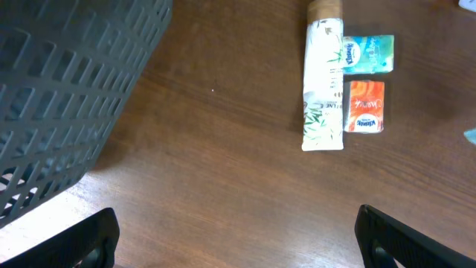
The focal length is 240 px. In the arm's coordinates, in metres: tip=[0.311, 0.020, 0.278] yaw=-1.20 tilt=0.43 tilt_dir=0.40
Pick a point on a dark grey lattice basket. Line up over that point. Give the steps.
Dark grey lattice basket: at (78, 44)
Where the gripper would land: (240, 151)
Offset right in the picture ~ -0.135 m
Offset up in the picture ~ 0.104 m
Picture right, in the arm's axes = (cos(yaw), sin(yaw)) = (cos(-1.20), sin(-1.20)) = (0.362, -0.932)
Picture up, in the arm's axes = (-sin(yaw), cos(yaw)) = (0.932, 0.362)
Move = offset right * picture right + offset up * picture up = -0.135 * (0.362, -0.932) + 0.104 * (0.932, 0.362) = (0.048, 0.163) m
Target = tip + move = (0.311, 0.020) + (0.048, 0.163) = (0.359, 0.183) m
Length of the move = sqrt(0.048**2 + 0.163**2) = 0.170 m
Already lined up (within 0.02 m)? 0.170 >= 0.02, so no
